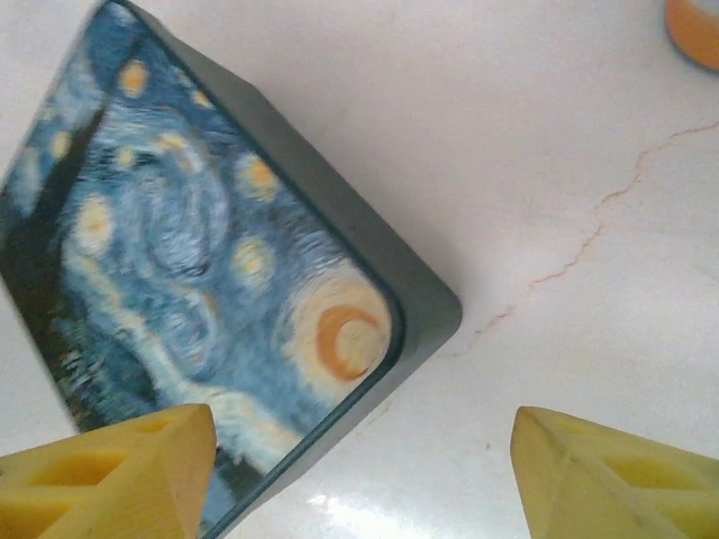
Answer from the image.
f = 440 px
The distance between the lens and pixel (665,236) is 5.8 inches.
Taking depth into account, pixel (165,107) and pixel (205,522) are 5.3 inches apart.
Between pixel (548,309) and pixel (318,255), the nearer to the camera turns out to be pixel (318,255).
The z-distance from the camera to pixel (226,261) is 5.2 inches.
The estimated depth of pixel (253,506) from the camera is 5.2 inches.
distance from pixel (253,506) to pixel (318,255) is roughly 3.1 inches
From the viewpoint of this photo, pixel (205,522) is 5.3 inches away.
